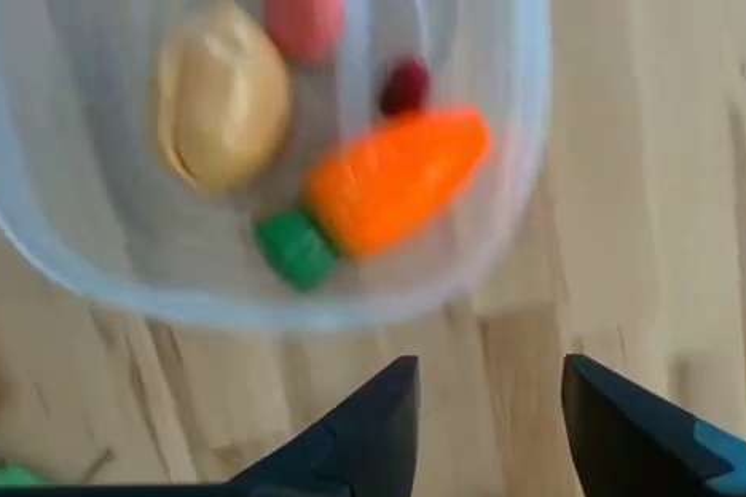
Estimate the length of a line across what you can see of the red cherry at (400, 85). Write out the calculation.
Actual size ≈ 1.7 cm
Edge pixels: (387, 79), (426, 98)
Size in the image = √((426 − 387)² + (98 − 79)²) = 43 px
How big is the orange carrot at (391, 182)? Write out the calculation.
Actual size ≈ 6.9 cm
Edge pixels: (319, 223), (486, 131)
Size in the image = √((486 − 319)² + (223 − 131)²) = 191 px
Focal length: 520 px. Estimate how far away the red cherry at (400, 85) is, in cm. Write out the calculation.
Distance = focal length × actual size ÷ size in the image = 520 × 1.7 ÷ 43 = 20.6 cm
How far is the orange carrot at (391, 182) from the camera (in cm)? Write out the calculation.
Distance = focal length × actual size ÷ size in the image = 520 × 6.9 ÷ 191 = 18.8 cm
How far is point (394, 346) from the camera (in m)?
0.232
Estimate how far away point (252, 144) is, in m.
0.169
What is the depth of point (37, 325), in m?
0.204
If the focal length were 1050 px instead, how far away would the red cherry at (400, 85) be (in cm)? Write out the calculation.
Distance = focal length × actual size ÷ size in the image = 1050 × 1.7 ÷ 43 = 41.5 cm
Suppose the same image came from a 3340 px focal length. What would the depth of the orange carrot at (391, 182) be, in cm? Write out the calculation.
Distance = focal length × actual size ÷ size in the image = 3340 × 6.9 ÷ 191 = 120.7 cm
